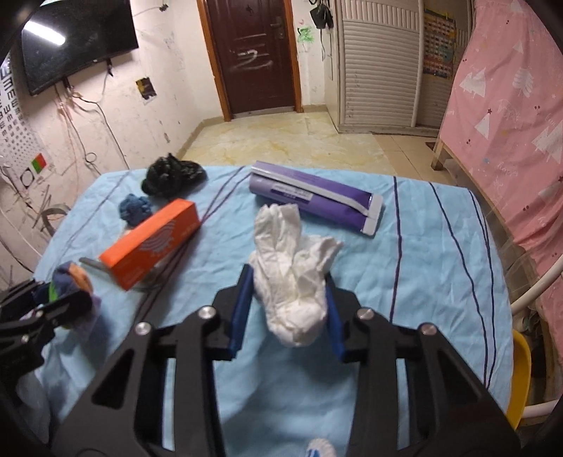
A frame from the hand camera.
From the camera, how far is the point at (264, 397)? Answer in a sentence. Looking through the camera, the point at (264, 397) is about 9 cm away.
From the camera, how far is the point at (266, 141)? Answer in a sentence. Looking through the camera, the point at (266, 141) is about 182 cm away.
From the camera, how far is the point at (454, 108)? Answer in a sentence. Looking through the camera, the point at (454, 108) is about 94 cm away.
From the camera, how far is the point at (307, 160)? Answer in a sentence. Looking through the camera, the point at (307, 160) is about 155 cm away.
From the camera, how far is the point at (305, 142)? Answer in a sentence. Looking through the camera, the point at (305, 142) is about 174 cm away.
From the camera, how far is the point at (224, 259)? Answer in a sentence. Looking through the camera, the point at (224, 259) is about 16 cm away.
